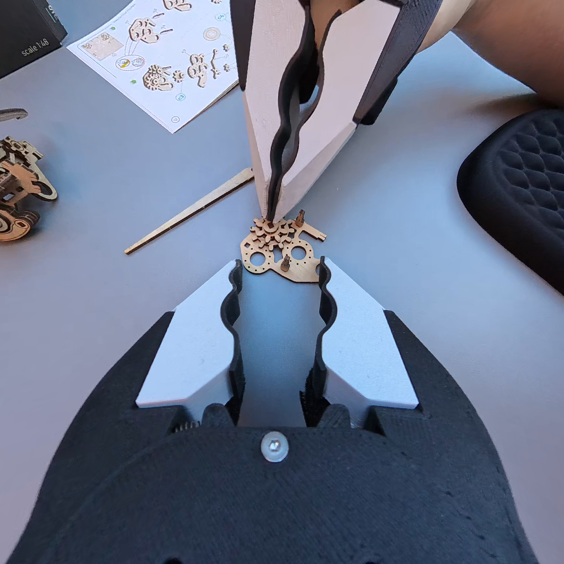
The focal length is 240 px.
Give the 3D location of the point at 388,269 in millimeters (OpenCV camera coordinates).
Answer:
(72, -8, 159)

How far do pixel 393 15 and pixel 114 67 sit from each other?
23.1 centimetres

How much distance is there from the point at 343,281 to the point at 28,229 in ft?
0.633

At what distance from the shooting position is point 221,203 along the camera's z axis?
0.169m

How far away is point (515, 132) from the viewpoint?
17.4 centimetres

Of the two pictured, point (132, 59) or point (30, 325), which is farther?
point (132, 59)

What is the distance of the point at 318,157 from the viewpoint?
0.121 m

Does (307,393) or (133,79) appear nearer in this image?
(307,393)

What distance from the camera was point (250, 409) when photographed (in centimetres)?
13.2

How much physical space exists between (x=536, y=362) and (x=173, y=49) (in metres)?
0.363

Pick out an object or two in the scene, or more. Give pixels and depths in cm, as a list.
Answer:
- flat wooden plate (300,270): 15.5 cm
- black box (27,33): 19.1 cm
- instruction sheet (158,61): 20.6 cm
- thin wooden stick (189,213): 16.3 cm

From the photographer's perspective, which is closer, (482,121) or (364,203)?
(364,203)

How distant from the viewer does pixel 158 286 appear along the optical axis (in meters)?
0.150

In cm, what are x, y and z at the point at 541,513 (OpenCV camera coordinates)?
(13.4, 11.9, 12.2)

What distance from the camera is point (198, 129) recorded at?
0.189m

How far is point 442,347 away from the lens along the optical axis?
14.5 cm

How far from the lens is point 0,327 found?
0.140m

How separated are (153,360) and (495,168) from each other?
23.3 centimetres
